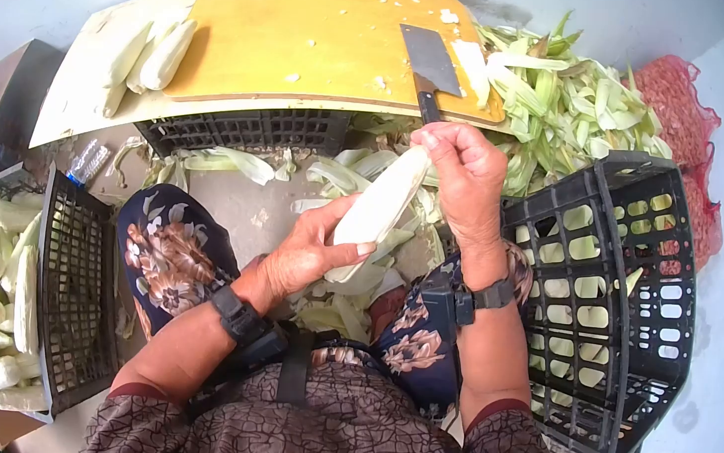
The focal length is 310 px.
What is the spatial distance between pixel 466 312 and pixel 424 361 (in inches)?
4.62

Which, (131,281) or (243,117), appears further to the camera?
(243,117)

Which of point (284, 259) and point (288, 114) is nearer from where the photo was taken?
point (284, 259)

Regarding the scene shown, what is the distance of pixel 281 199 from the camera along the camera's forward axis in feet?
2.272

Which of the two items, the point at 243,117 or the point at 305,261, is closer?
the point at 305,261

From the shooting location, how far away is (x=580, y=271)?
334 mm

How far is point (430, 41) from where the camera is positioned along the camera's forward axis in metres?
0.510

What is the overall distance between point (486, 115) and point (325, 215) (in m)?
0.370

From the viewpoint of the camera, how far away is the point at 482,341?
28.1cm

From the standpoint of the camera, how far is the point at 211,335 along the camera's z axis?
25.5 centimetres

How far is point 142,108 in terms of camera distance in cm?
36.8

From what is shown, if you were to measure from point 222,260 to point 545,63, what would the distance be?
64.6 cm

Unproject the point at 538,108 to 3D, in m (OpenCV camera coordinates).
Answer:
(0.321, -0.214, 0.454)

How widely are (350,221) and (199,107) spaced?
0.305m

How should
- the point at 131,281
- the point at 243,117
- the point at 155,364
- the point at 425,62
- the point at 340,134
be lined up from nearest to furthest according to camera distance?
the point at 155,364 → the point at 131,281 → the point at 425,62 → the point at 243,117 → the point at 340,134

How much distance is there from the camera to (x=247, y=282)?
0.911 feet

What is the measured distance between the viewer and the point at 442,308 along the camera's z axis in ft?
0.897

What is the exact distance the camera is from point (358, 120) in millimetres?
743

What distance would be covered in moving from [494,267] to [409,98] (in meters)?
0.310

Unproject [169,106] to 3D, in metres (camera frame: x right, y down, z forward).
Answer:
(-0.291, -0.192, 0.378)

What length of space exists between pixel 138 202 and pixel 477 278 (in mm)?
345

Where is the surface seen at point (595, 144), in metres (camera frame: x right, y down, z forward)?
(0.533, -0.191, 0.525)

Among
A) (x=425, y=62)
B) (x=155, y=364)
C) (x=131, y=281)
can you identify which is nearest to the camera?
(x=155, y=364)
